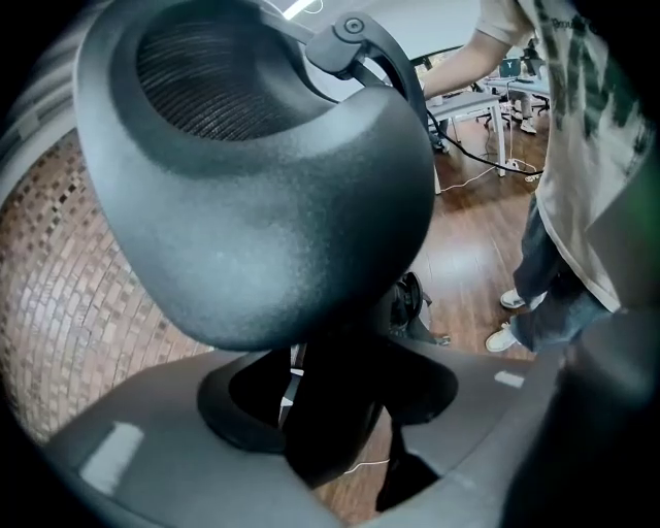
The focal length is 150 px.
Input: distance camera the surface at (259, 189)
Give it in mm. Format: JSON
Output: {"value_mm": 65}
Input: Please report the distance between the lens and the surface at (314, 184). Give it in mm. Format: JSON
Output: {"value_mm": 68}
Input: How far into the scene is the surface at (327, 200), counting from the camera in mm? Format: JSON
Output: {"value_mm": 83}
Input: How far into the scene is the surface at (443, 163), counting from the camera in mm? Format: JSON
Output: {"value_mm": 1424}
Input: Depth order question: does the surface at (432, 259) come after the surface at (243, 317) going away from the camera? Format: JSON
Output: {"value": true}
